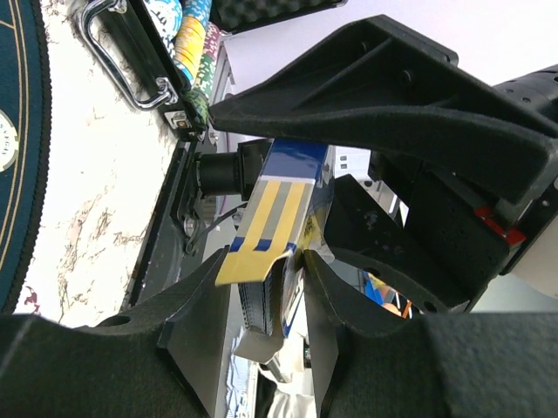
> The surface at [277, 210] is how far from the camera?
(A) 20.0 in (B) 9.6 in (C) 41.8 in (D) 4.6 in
D
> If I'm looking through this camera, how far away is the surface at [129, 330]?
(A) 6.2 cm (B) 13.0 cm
A
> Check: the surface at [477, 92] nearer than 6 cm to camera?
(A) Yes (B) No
B
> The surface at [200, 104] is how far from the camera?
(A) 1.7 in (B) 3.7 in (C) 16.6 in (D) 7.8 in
C
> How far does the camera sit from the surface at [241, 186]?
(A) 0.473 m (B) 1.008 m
A
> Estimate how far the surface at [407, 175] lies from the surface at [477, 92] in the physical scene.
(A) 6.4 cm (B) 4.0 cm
A
